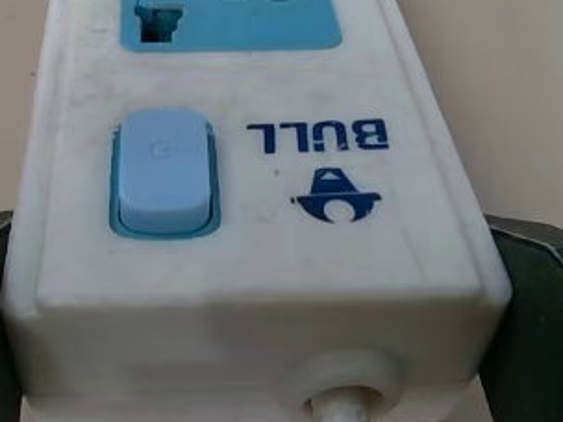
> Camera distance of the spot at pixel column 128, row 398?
~8.3cm
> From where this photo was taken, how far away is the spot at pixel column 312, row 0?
~11.1cm
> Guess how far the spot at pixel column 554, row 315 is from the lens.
~7.8cm
